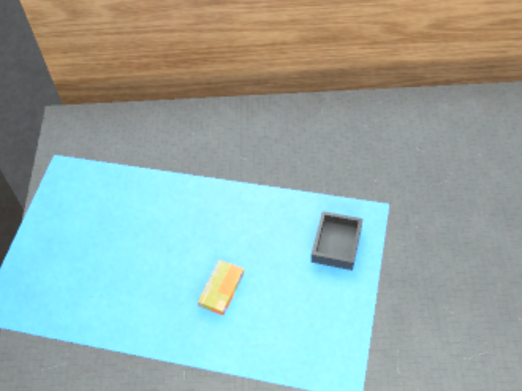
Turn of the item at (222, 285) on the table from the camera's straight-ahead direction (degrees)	26 degrees
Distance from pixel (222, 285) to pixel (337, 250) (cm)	19 centimeters
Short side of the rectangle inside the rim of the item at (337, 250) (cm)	5 centimeters
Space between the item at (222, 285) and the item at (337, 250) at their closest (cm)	11 centimeters
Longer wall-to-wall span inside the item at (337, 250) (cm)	7 centimeters
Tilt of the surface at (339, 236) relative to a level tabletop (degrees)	0 degrees
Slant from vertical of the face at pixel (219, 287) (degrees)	90 degrees
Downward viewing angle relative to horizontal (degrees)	54 degrees
